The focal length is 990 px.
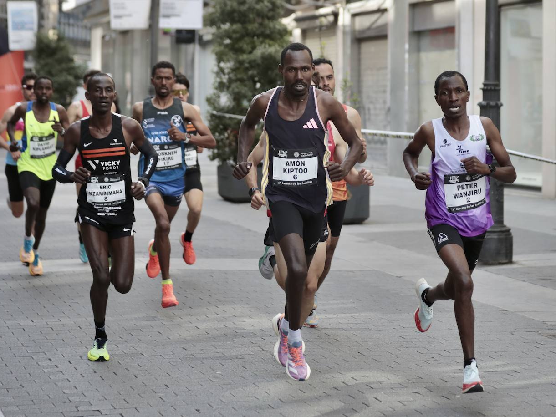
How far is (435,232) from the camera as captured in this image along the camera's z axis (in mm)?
5833

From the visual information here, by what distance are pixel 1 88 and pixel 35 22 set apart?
273 cm

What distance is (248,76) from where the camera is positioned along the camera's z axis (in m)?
16.5

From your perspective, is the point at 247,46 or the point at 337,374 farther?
the point at 247,46

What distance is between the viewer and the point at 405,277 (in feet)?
31.1

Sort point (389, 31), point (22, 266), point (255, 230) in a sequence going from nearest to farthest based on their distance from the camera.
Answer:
1. point (22, 266)
2. point (255, 230)
3. point (389, 31)

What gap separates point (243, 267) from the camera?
10069 millimetres

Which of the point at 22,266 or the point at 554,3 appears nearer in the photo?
the point at 22,266

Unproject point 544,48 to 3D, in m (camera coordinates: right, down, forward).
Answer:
(4.38, -2.63, 16.32)

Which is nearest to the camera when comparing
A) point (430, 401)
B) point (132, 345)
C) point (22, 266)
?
point (430, 401)

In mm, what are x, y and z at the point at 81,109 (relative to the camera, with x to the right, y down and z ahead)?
(-2092, -1061, 10544)

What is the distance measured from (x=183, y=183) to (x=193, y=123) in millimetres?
551

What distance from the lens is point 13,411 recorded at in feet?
16.7

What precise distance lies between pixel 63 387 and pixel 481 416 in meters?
2.30

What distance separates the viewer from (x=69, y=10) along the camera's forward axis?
46855 millimetres

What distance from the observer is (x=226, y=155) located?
16730 mm

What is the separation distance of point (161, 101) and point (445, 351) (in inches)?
145

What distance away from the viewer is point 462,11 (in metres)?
18.7

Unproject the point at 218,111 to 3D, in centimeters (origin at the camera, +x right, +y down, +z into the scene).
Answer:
(-100, -163, 1664)

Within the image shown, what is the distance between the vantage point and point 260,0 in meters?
16.8

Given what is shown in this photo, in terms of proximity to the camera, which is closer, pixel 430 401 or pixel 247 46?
pixel 430 401

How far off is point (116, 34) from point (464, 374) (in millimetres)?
41220

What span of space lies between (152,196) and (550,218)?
7336 mm
